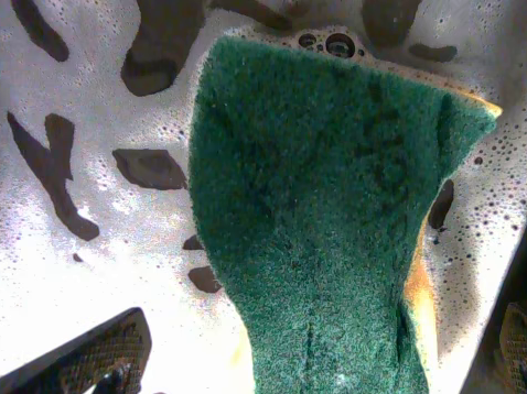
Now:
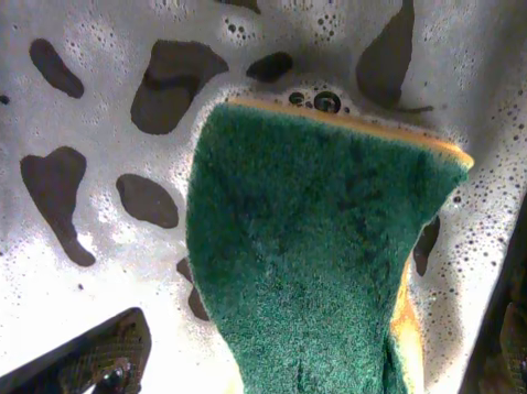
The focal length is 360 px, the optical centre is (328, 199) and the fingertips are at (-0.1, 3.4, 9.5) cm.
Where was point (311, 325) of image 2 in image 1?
[322, 287]
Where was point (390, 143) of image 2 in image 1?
[414, 82]
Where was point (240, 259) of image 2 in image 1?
[248, 213]
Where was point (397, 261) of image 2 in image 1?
[415, 217]
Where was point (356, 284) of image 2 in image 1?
[372, 240]
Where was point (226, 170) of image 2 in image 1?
[231, 111]
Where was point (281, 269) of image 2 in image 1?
[291, 225]
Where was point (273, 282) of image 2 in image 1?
[283, 240]
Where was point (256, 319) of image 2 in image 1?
[264, 279]
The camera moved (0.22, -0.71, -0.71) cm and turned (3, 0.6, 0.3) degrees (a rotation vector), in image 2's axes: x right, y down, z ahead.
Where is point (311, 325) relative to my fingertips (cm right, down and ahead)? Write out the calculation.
Match in image 1: (322, 287)
Lens distortion: small
With the camera's turn undone = (322, 287) rotated by (-3, -0.6, -0.3) degrees = (319, 307)
Disparity in y = 307 - 325 = -18 px
Pixels from centre = 307 - 199 = 108 px
Depth = (focal length * move down - pixels from centre * move ahead) / disparity = (360 * (-0.71) - 108 * (-0.71)) / (-18) = (-255.6 - (-76.68)) / (-18) = -178.92 / (-18) = 9.9 cm
Right of the camera = (x - centre x) * depth / focal length = (311 - 328) * 9.9 / 360 = -0.5 cm
Down from the camera = (y - centre y) * depth / focal length = (325 - 199) * 9.9 / 360 = 3.5 cm
From the fingertips = (right, down, depth) - fingertips = (-0.5, 3.5, 9.9) - (-0.1, 3.4, 9.5) = (-0.4, 0.1, 0.4) cm
If I closed now, would that point be between the fingertips? yes
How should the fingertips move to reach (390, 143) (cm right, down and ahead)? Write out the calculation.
Match in image 1: (414, 82)
Lens distortion: small
With the camera's turn undone = (414, 82) rotated by (-3, -0.6, -0.3) degrees = (408, 102)
Disparity in y = 102 - 143 = -41 px
Pixels from centre = 102 - 199 = -97 px
Depth = (focal length * move down - pixels from centre * move ahead) / disparity = (360 * (-0.71) - (-97) * (-0.71)) / (-41) = (-255.6 - 68.87) / (-41) = -324.47 / (-41) = 7.9 cm
Right of the camera = (x - centre x) * depth / focal length = (390 - 328) * 7.9 / 360 = 1.4 cm
Down from the camera = (y - centre y) * depth / focal length = (143 - 199) * 7.9 / 360 = -1.2 cm
From the fingertips = (right, down, depth) - fingertips = (1.4, -1.2, 7.9) - (-0.1, 3.4, 9.5) = (1.5, -4.6, -1.6) cm
If I closed now, would that point be between the fingertips? no
